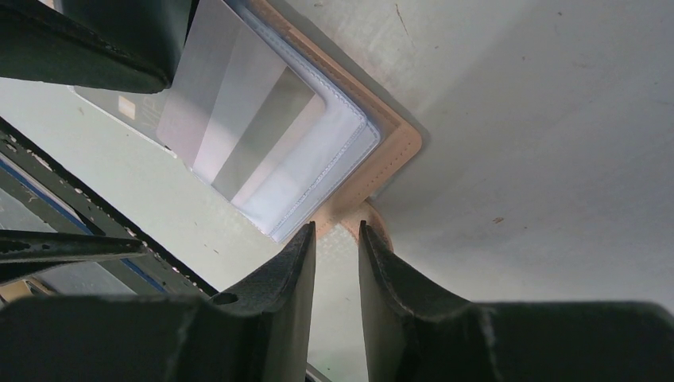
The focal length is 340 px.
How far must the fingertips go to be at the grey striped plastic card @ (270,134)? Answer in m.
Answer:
0.049 metres from the fingertips.
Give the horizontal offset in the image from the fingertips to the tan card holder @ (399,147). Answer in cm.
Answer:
I'd say 2.3 centimetres to the right.
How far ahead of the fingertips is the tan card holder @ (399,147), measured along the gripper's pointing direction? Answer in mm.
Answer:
7 millimetres.
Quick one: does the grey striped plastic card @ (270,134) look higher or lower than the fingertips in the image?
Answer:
In the image, the grey striped plastic card @ (270,134) appears higher than the fingertips.
